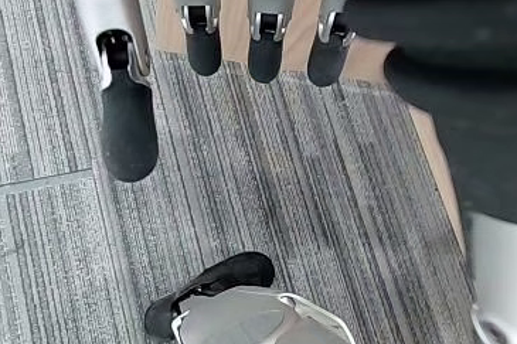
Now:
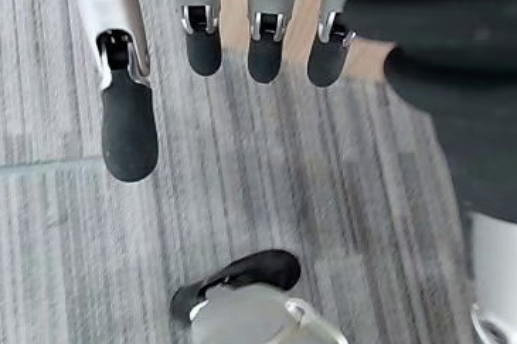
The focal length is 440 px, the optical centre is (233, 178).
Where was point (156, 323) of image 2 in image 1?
[130, 343]
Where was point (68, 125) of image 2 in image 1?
[15, 146]
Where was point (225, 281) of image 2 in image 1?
[198, 290]
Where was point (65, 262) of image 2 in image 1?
[26, 290]
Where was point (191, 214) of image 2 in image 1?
[156, 225]
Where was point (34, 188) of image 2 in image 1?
out of view
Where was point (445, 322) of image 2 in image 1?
[420, 304]
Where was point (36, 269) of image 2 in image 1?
out of view
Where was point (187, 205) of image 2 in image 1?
[151, 217]
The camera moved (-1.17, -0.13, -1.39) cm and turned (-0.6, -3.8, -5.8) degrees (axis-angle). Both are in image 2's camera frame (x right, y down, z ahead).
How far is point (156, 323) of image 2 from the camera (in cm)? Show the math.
In image 1: (130, 343)
Lens distortion: small
Corrected for the turn = (130, 343) rotated by (0.6, 3.8, 5.8) degrees = (145, 326)
Shift in x = 145 - 156 = -11 px
Pixels from centre = 145 - 233 = -88 px
Depth = (focal length * move right - pixels from centre * move ahead) / shift = (440 * (-1.17) - (-88) * (-1.39)) / (-11) = (-514.8 - 122.32) / (-11) = -637.12 / (-11) = 57.9 cm
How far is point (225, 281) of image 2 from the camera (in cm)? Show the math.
In image 1: (198, 290)
Lens distortion: small
Corrected for the turn = (198, 290) rotated by (0.6, 3.8, 5.8) degrees = (216, 282)
Shift in x = 216 - 225 = -9 px, too small to triangulate
Estimated depth ~ 59.3 cm
